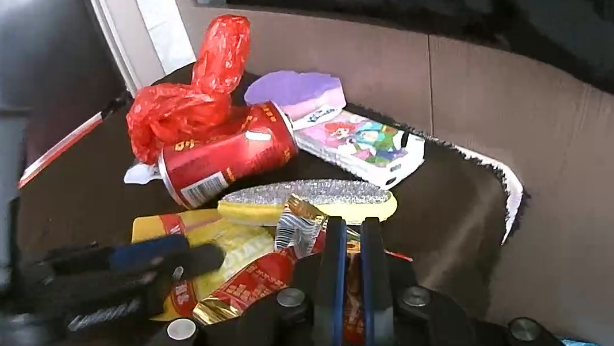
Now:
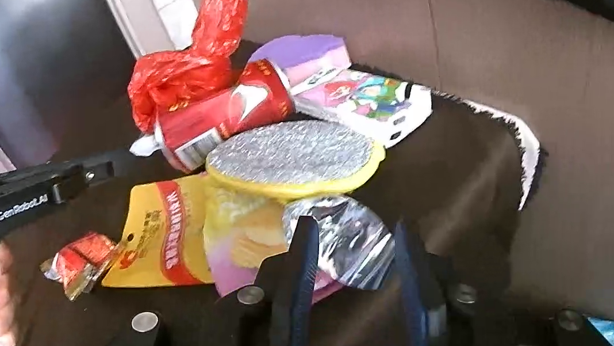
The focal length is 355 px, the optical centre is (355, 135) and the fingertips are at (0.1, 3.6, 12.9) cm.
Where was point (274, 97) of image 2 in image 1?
[279, 141]
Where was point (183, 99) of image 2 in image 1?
[186, 136]
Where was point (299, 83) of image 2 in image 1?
[298, 120]
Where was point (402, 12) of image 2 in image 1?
[400, 60]
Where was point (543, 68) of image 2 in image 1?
[531, 123]
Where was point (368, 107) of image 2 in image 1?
[367, 152]
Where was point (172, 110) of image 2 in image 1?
[178, 149]
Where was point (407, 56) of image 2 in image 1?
[402, 101]
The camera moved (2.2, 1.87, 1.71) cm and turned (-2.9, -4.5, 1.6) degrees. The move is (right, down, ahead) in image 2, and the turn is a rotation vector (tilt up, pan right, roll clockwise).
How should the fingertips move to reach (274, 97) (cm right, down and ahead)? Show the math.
Same point in image 1: (279, 141)
Lens distortion: small
Without the rotation = (279, 141) rotated by (2.9, 4.5, -1.6) degrees = (308, 125)
Disparity in x = 308 − 274 = 34 px
Pixels from centre = 308 − 355 = -47 px
Depth = (focal length × move right − pixels from centre × move ahead) ÷ disparity = (355 × 2.2 − (-47) × 1.71) ÷ 34 = (781 − (-80.37)) ÷ 34 = 861.37 ÷ 34 = 25.3 cm
Right of the camera ≈ -5.9 cm
Down from the camera ≈ -2.8 cm
Offset = (right, down, depth) − fingertips = (-5.9, -2.8, 25.3) − (0.1, 3.6, 12.9) = (-6.0, -6.4, 12.4) cm
If I closed now, would that point be between the fingertips? no
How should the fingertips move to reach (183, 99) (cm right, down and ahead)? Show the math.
Same point in image 1: (186, 136)
Lens distortion: significant, but it mostly cancels in the depth
Without the rotation = (186, 136) rotated by (2.9, 4.5, -1.6) degrees = (219, 122)
Disparity in x = 219 − 183 = 36 px
Pixels from centre = 219 − 355 = -136 px
Depth = (focal length × move right − pixels from centre × move ahead) ÷ disparity = (355 × 2.2 − (-136) × 1.71) ÷ 36 = (781 − (-232.56)) ÷ 36 = 1013.56 ÷ 36 = 28.2 cm
Right of the camera ≈ -15.0 cm
Down from the camera ≈ -3.1 cm
Offset = (right, down, depth) − fingertips = (-15.0, -3.1, 28.2) − (0.1, 3.6, 12.9) = (-15.1, -6.7, 15.3) cm
If I closed now, would that point be between the fingertips? no
